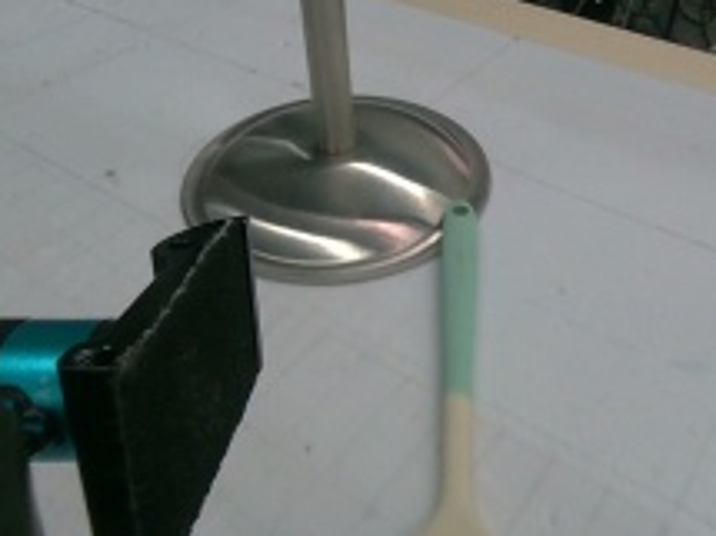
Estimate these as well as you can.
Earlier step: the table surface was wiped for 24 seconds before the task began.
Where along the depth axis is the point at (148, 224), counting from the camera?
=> About 13.3 inches.
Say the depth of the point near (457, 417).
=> About 9.7 inches.
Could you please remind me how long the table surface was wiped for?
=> 24 seconds
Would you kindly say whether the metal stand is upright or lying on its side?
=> Standing upright
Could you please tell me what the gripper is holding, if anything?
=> The gripper does not appear to be holding anything in view.
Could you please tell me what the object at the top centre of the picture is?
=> It is a shiny silver metal stand with a round base and a vertical pole.
